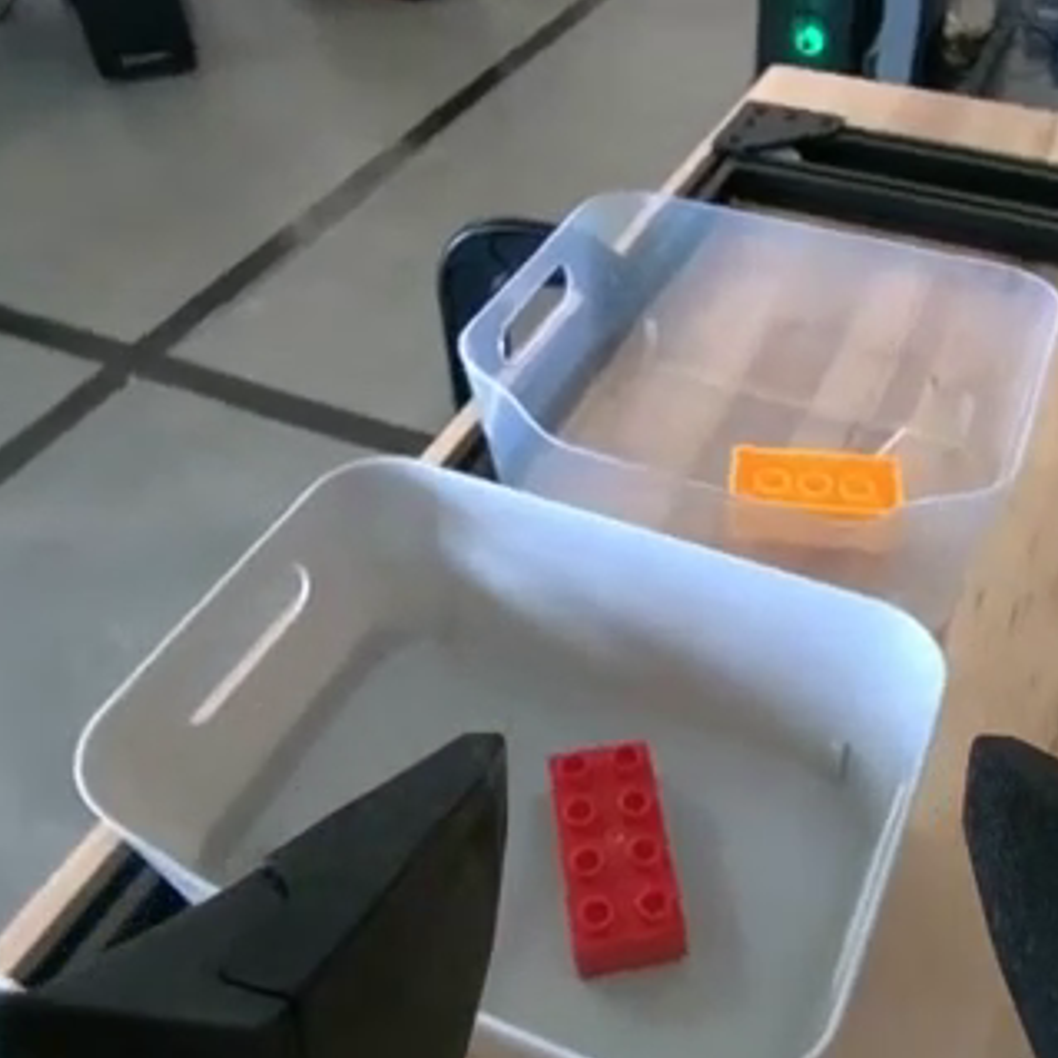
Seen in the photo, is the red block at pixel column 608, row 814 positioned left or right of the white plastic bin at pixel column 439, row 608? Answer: right
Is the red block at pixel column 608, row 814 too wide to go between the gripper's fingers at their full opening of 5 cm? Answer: Nope.
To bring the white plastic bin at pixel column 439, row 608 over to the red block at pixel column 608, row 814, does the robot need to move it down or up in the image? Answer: down
